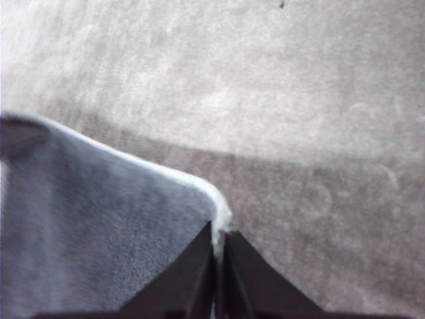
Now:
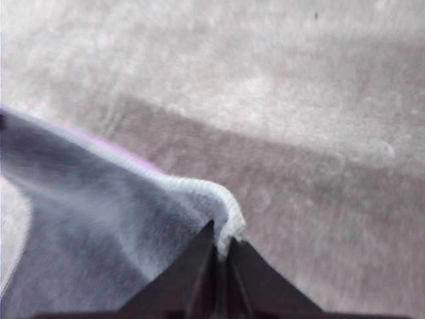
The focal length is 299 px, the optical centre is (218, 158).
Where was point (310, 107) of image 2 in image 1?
[282, 123]
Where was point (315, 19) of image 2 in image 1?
[281, 7]
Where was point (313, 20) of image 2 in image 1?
[279, 8]
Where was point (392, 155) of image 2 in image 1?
[396, 185]
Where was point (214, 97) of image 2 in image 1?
[175, 120]
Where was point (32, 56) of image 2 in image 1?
[12, 93]
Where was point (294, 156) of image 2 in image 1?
[267, 191]
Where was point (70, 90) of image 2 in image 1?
hidden
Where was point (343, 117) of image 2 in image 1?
[325, 134]
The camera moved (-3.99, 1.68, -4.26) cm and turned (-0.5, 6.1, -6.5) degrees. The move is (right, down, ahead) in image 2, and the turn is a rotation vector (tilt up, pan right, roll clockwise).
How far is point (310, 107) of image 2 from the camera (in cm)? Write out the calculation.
Same point in image 1: (282, 123)
Lens distortion: small
Without the rotation = (282, 123) rotated by (0.5, -6.1, 6.5) degrees = (253, 127)
Parallax in x = 253 - 310 = -57 px
Pixels from centre = 253 - 218 = 35 px
Depth = (focal length · move right - pixels from centre · move ahead) / parallax = (299 · (-3.99) - 35 · (-4.26)) / (-57) = (-1193.01 - (-149.1)) / (-57) = -1043.91 / (-57) = 18.3 cm
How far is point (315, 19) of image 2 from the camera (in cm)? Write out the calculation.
Same point in image 1: (281, 7)
Lens distortion: small
Without the rotation = (281, 7) rotated by (0.5, -6.1, 6.5) degrees = (265, 13)
Parallax in x = 265 - 315 = -50 px
Pixels from centre = 265 - 218 = 47 px
Depth = (focal length · move right - pixels from centre · move ahead) / parallax = (299 · (-3.99) - 47 · (-4.26)) / (-50) = (-1193.01 - (-200.22)) / (-50) = -992.79 / (-50) = 19.9 cm
